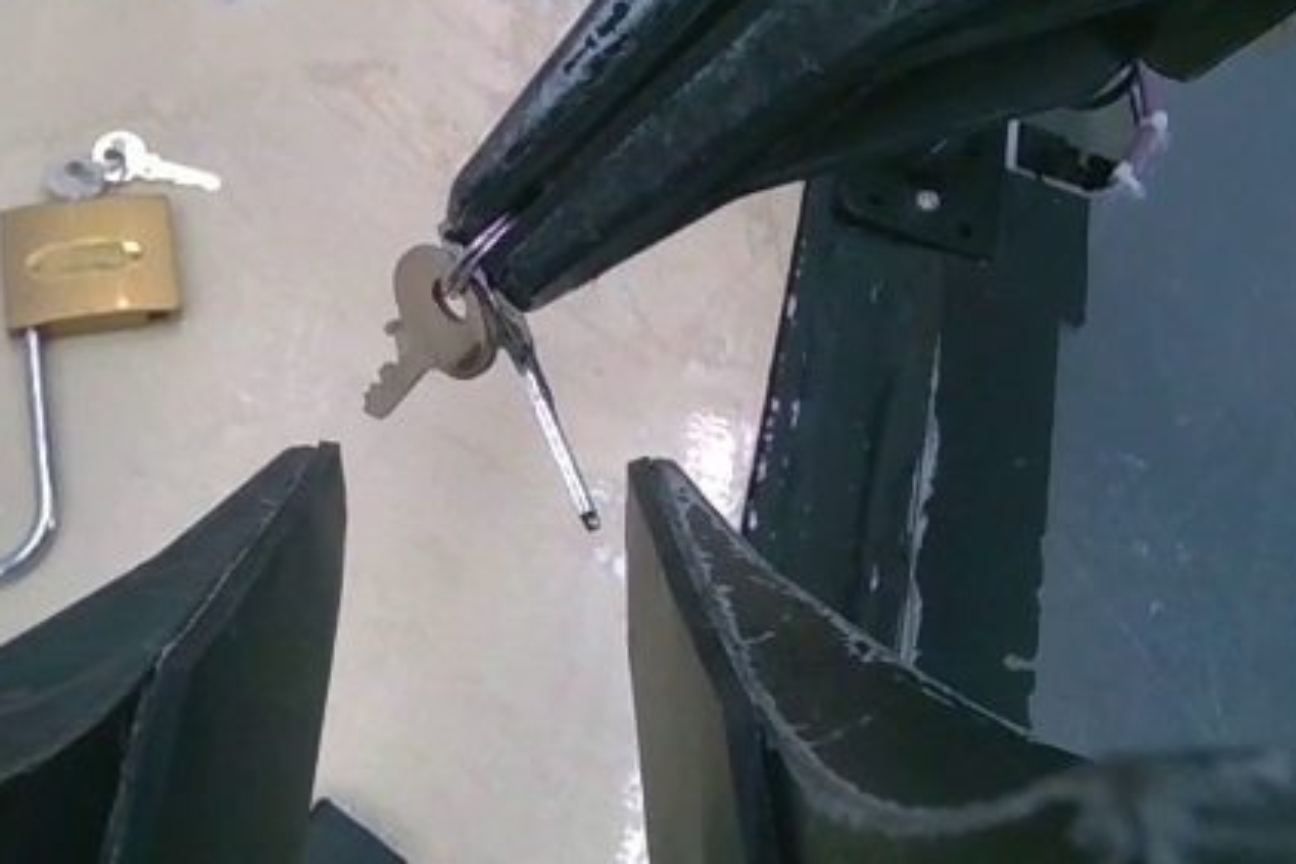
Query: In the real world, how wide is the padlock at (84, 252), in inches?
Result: 2.1 in
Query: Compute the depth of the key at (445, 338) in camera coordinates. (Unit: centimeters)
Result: 13.6 cm
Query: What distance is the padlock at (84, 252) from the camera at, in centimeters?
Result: 44.5 cm
